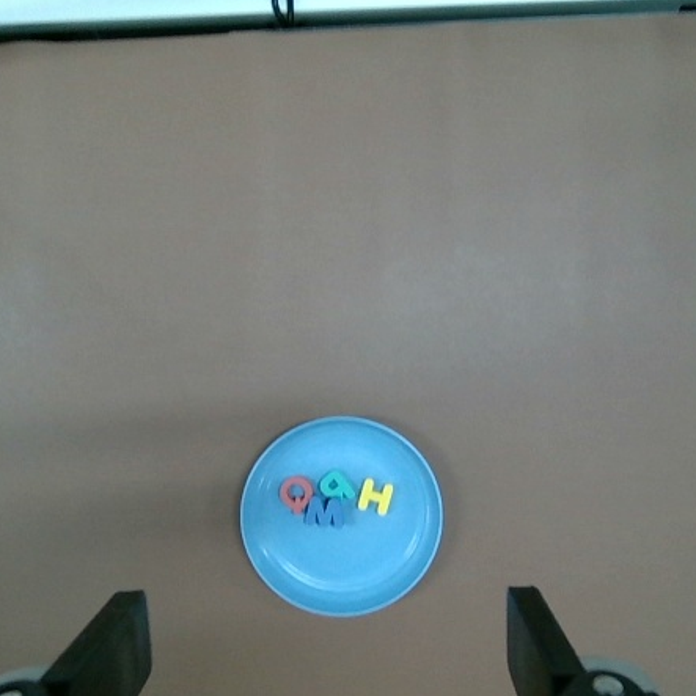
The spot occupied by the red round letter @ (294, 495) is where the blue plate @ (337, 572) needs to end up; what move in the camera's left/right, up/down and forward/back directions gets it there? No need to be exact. Left by 2 inches, up by 3 inches, back by 0 inches
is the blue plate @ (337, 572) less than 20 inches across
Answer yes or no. Yes
